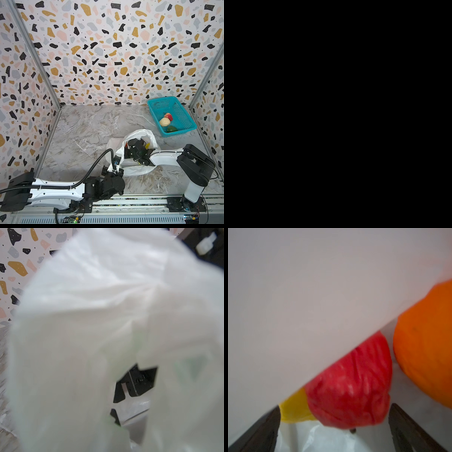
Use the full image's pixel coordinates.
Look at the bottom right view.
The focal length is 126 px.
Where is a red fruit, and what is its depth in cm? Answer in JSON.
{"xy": [352, 389], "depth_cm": 6.8}
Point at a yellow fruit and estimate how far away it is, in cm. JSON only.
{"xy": [294, 408], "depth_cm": 11.0}
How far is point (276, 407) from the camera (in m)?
0.09
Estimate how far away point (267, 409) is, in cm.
17.4
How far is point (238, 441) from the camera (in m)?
0.06
